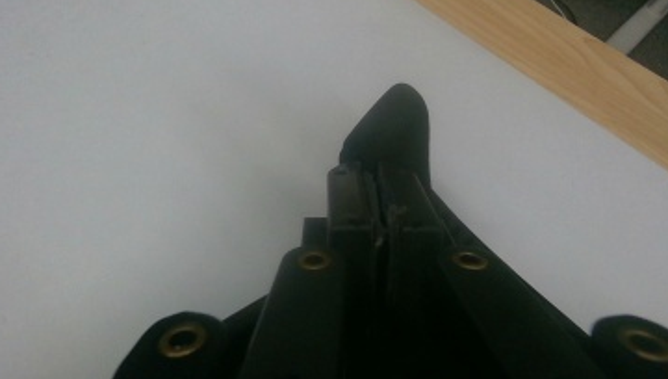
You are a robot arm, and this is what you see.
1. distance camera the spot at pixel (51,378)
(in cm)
13.4 centimeters, roughly.
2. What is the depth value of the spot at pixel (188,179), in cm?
Somewhere near 17.4 centimeters.
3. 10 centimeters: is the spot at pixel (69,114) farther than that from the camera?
Yep.
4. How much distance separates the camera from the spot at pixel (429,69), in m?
0.222 meters or so.
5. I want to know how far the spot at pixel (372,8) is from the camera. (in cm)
Its depth is about 23.9 centimeters.
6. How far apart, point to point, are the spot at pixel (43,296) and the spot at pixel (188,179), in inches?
It comes to 2.6 inches.
